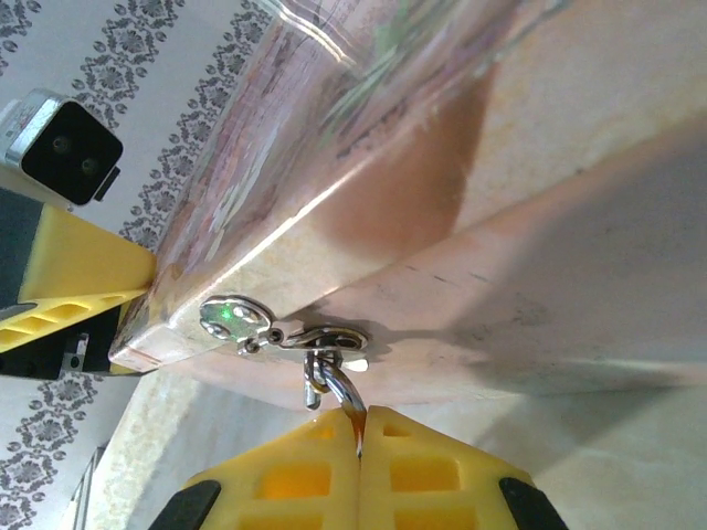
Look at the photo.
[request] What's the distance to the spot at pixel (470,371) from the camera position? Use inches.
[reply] The camera is 4.1 inches from the spot at pixel (470,371).
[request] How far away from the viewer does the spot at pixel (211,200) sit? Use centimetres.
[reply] Depth: 12.3 centimetres.
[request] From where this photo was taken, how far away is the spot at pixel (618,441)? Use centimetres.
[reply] Somewhere near 9.1 centimetres.
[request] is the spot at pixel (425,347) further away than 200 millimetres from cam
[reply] nope
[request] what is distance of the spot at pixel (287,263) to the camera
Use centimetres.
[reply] Around 6.9 centimetres.
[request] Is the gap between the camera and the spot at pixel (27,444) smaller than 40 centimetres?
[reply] nope
